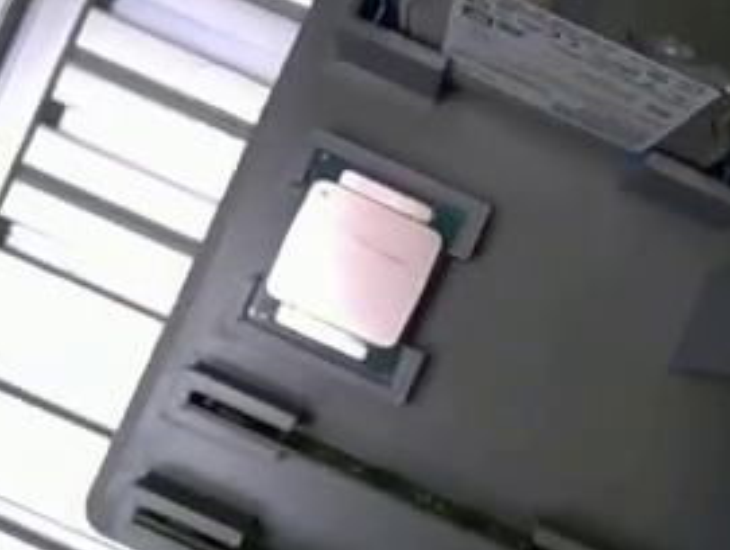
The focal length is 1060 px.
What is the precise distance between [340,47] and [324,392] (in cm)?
10.2

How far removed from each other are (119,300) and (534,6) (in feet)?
0.549

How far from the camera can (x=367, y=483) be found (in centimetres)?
30.0

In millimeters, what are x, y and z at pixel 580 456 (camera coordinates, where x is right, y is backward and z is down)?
(65, -317, 55)

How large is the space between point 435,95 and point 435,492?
0.389 ft

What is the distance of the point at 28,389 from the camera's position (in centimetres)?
33.3

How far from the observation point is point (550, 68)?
262 mm

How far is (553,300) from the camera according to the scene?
320 millimetres

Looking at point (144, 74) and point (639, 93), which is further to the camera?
point (144, 74)

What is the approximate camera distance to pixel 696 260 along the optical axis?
31.9 cm

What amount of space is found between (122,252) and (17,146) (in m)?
0.047

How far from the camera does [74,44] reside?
13.33 inches

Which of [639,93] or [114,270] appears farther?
[114,270]

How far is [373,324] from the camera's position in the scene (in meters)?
0.308

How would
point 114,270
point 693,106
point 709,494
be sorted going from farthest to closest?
1. point 114,270
2. point 709,494
3. point 693,106

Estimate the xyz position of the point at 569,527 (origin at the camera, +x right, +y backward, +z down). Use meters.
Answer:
(0.062, -0.316, 0.076)

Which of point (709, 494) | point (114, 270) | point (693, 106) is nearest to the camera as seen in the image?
point (693, 106)

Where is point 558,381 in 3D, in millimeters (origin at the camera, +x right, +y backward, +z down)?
(59, -319, 32)

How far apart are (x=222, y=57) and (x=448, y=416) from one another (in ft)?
0.434

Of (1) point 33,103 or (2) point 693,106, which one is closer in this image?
(2) point 693,106

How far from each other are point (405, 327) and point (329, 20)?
97mm

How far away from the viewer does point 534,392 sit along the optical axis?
319mm

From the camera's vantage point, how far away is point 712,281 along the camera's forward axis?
0.316 meters
